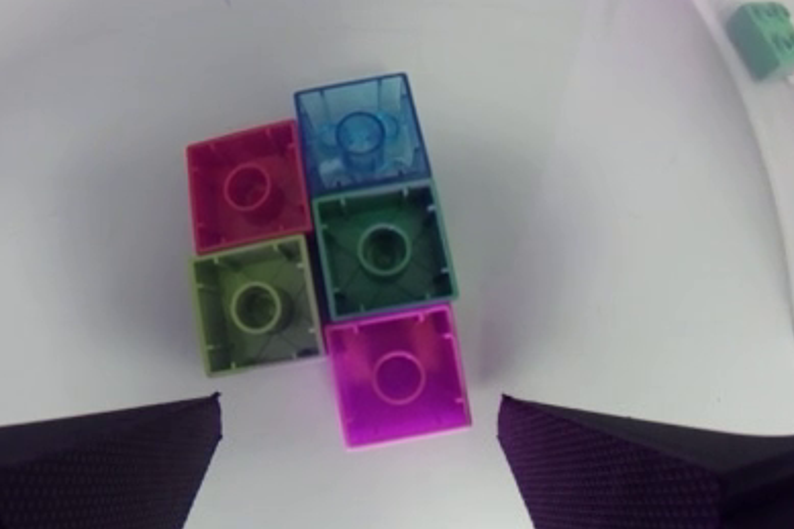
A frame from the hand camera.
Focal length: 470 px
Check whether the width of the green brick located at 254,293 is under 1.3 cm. No.
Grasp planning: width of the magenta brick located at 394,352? Approximately 3.1 cm.
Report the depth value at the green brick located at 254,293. Approximately 11.8 cm.
